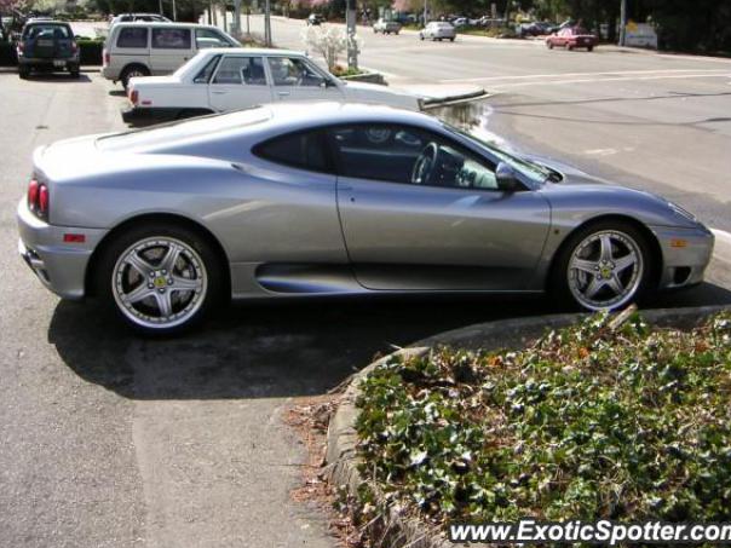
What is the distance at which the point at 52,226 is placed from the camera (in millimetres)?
5595

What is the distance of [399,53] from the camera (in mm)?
49479

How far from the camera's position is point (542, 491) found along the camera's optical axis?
3.40 metres

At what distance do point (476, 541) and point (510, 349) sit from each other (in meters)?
2.12

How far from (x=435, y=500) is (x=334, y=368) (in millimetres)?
2010

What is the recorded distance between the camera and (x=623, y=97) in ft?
79.3

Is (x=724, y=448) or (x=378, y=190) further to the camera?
(x=378, y=190)

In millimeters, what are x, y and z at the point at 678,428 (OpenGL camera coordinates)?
(1210, -599, -3695)

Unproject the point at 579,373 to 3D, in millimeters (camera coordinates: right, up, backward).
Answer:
(966, -449, -4321)

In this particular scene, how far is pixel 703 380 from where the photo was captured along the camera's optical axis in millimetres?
4262

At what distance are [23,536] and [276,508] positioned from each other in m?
0.97

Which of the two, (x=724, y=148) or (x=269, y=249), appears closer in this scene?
(x=269, y=249)

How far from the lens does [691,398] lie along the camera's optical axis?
4.05 metres

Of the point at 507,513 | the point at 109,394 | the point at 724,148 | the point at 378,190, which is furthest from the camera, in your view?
the point at 724,148

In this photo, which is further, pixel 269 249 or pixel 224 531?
pixel 269 249

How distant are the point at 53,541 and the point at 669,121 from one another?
1711 centimetres

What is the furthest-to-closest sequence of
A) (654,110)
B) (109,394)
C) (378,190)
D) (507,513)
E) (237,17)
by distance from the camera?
(237,17) > (654,110) > (378,190) > (109,394) > (507,513)

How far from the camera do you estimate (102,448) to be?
4372 millimetres

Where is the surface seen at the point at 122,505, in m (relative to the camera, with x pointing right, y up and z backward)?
(-0.98, -0.94, -3.87)

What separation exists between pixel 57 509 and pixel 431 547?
5.10ft

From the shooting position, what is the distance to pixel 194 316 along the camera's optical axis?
19.0 ft

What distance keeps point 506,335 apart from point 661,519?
2.19m

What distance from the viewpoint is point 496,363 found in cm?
476
